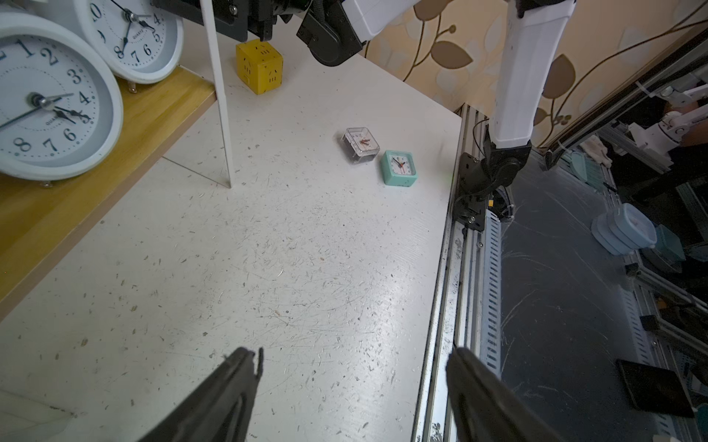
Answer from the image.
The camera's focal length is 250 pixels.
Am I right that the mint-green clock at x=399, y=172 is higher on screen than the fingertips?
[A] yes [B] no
A
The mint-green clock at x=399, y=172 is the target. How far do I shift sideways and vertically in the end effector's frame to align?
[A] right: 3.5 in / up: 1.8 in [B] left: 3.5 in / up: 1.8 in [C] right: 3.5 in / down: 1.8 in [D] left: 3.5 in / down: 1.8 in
C
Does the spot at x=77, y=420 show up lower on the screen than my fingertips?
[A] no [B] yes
B
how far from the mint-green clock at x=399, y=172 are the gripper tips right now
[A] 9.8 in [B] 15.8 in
B
